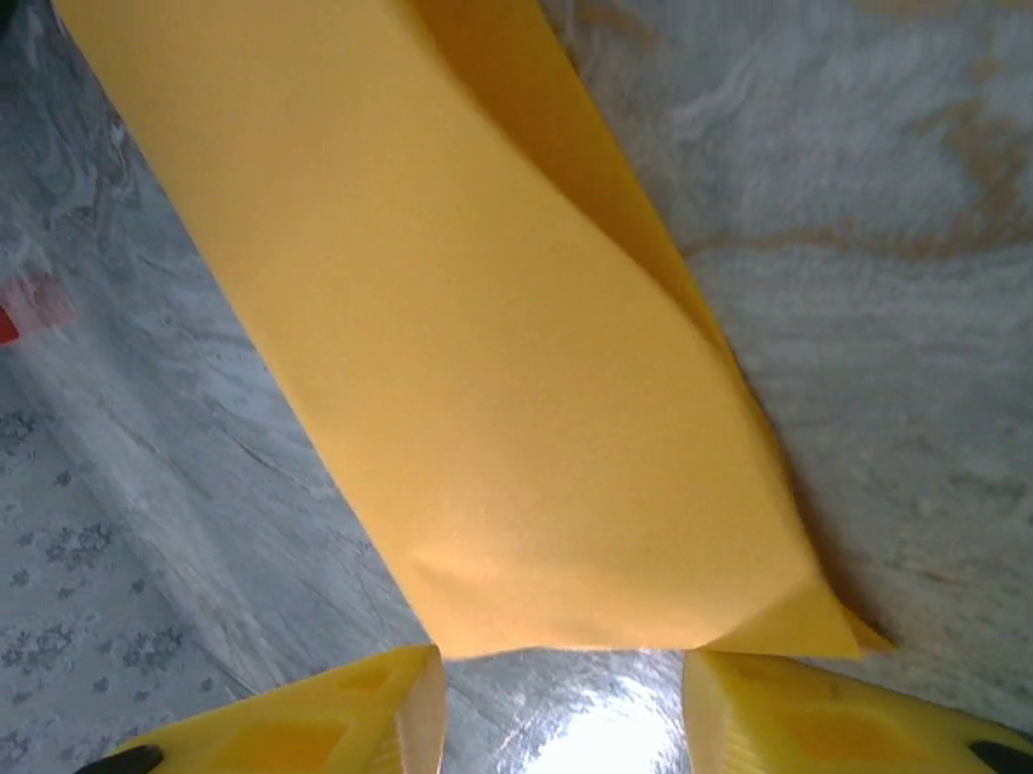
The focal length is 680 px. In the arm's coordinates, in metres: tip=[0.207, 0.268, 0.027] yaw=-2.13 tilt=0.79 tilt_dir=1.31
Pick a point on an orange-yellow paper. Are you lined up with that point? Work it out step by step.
Orange-yellow paper: at (407, 195)
Where the gripper would land if lowered straight down: (611, 629)
Error right in the picture ≈ -0.032 m
Error up in the picture ≈ 0.057 m
Picture right, in the arm's axes = (cos(yaw), sin(yaw)) = (cos(-2.13), sin(-2.13)) = (-0.531, -0.848)
Picture up, in the arm's axes = (-sin(yaw), cos(yaw)) = (0.848, -0.531)
Move = error right * picture right + error up * picture up = -0.032 * (-0.531, -0.848) + 0.057 * (0.848, -0.531) = (0.065, -0.003) m
Goal = tip + move = (0.207, 0.268) + (0.065, -0.003) = (0.272, 0.265) m
Length of the move = sqrt(0.065^2 + (-0.003)^2) = 0.065 m
Lined up (within 0.02 m)? 0.065 >= 0.02, so no
